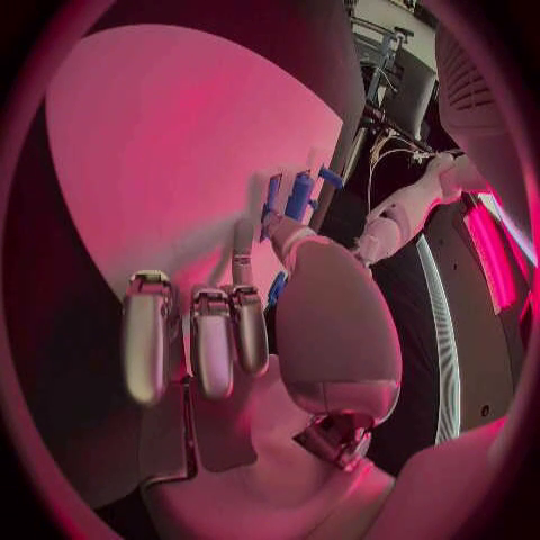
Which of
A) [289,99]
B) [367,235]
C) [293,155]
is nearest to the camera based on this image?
[289,99]

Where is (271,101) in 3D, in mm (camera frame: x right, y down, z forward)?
(4, -97, 85)

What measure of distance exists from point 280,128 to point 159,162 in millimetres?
100

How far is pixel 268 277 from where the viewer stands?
287 mm

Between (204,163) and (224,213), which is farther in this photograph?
(224,213)

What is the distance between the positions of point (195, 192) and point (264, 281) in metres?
0.217

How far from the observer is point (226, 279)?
5.89 inches

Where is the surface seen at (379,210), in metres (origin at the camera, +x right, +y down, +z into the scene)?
(0.307, -0.127, 0.336)

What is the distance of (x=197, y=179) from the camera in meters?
0.073

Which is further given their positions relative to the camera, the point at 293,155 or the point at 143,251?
the point at 293,155

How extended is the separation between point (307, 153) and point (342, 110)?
172 millimetres

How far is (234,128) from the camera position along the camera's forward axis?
75 millimetres

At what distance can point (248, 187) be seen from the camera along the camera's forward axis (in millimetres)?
112

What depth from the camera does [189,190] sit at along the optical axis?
7.2 centimetres

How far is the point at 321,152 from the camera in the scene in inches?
8.18

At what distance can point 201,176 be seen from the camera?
7.4 cm

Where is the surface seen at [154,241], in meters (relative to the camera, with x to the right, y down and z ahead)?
(-0.058, -0.012, 0.066)

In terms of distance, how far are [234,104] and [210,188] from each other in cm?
4.3

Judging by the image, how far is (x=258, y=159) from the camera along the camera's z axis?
10.5cm

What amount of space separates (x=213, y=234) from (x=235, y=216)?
0.076ft

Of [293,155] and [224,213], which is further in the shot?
[293,155]

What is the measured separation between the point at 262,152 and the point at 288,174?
0.031m

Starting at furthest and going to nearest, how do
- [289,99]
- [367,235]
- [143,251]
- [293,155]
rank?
[367,235] > [293,155] > [289,99] > [143,251]
